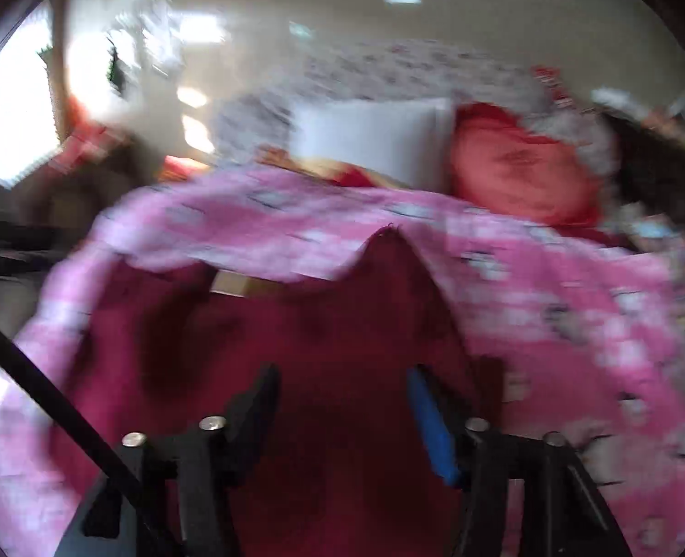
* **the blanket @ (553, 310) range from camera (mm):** 205
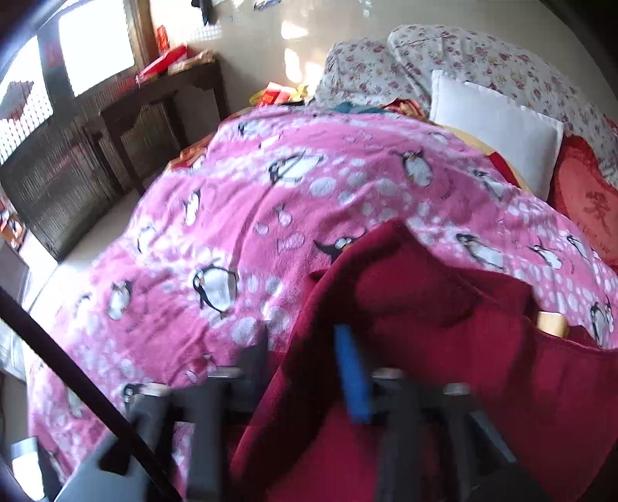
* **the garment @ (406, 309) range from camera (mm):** 118
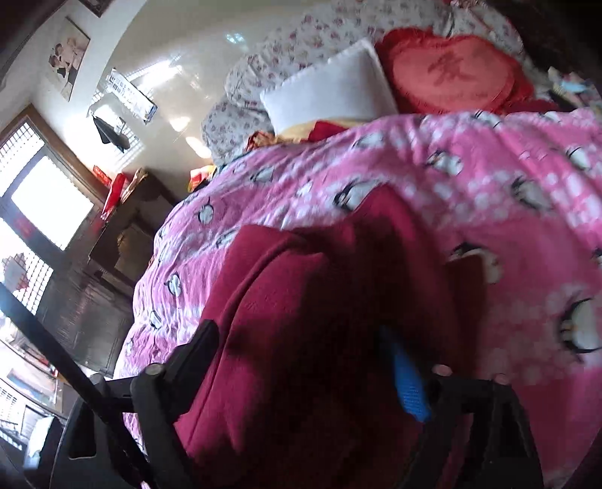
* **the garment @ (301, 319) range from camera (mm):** 99
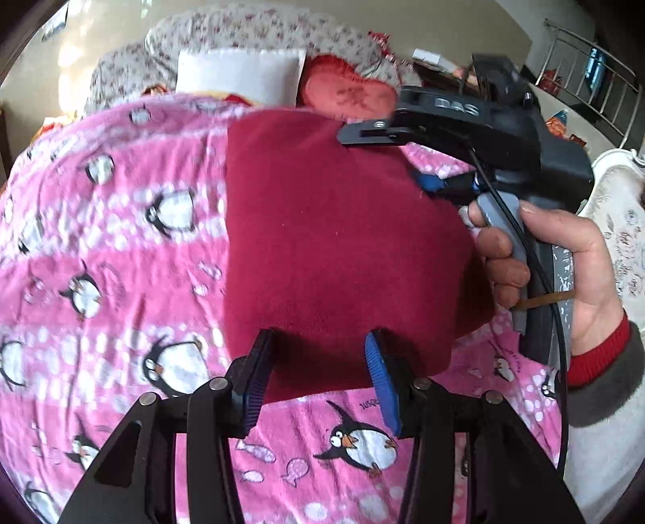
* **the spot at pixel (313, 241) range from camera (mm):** 138
